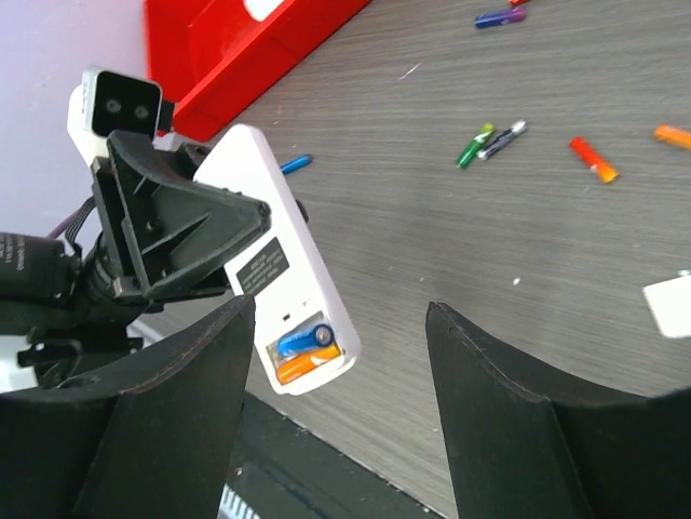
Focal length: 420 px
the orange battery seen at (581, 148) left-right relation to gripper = right
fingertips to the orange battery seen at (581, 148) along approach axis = 0.177 m
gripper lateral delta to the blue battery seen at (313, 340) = 0.012 m to the left
